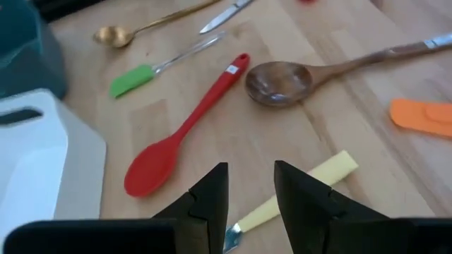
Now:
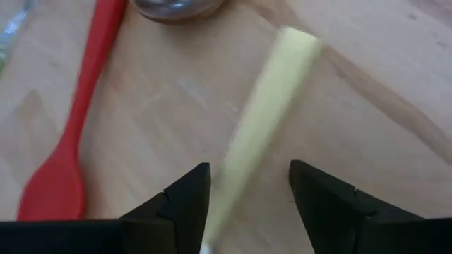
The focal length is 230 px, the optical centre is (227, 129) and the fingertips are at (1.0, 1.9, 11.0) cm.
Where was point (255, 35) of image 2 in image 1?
[301, 129]
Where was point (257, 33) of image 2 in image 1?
[303, 128]
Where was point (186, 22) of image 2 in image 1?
[265, 105]
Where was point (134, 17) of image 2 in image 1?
[238, 89]
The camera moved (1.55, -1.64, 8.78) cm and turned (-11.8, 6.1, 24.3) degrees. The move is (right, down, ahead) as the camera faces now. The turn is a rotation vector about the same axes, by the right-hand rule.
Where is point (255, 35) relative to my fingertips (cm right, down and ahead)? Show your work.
Match in image 1: (301, 129)
Lens distortion: small
Corrected for the turn = (301, 129) rotated by (11.8, -6.1, -24.3) degrees = (261, 57)
Disparity in y = 57 − 35 = 22 px
Pixels from centre = 57 − 129 = -72 px
Depth = (focal length × move down − pixels from centre × move ahead) ÷ disparity = (230 × (-1.64) − (-72) × 8.78) ÷ 22 = (-377.2 − (-632.16)) ÷ 22 = 254.96 ÷ 22 = 11.6 cm
Right of the camera = (x − centre x) × depth ÷ focal length = (255 − 227) × 11.6 ÷ 230 = 1.4 cm
Down from the camera = (y − centre y) × depth ÷ focal length = (35 − 129) × 11.6 ÷ 230 = -4.7 cm
Offset = (right, down, depth) − fingertips = (1.4, -4.7, 11.6) − (1.0, 1.9, 11.0) = (0.4, -6.6, 0.6) cm
Between the fingers? no
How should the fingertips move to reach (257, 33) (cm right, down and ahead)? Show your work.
Match in image 1: (303, 128)
Lens distortion: small
Corrected for the turn = (303, 128) rotated by (11.8, -6.1, -24.3) degrees = (262, 55)
Disparity in y = 55 − 33 = 22 px
Pixels from centre = 55 − 129 = -74 px
Depth = (focal length × move down − pixels from centre × move ahead) ÷ disparity = (230 × (-1.64) − (-74) × 8.78) ÷ 22 = (-377.2 − (-649.72)) ÷ 22 = 272.52 ÷ 22 = 12.4 cm
Right of the camera = (x − centre x) × depth ÷ focal length = (257 − 227) × 12.4 ÷ 230 = 1.6 cm
Down from the camera = (y − centre y) × depth ÷ focal length = (33 − 129) × 12.4 ÷ 230 = -5.2 cm
Offset = (right, down, depth) − fingertips = (1.6, -5.2, 12.4) − (1.0, 1.9, 11.0) = (0.6, -7.1, 1.4) cm
Between the fingers? no
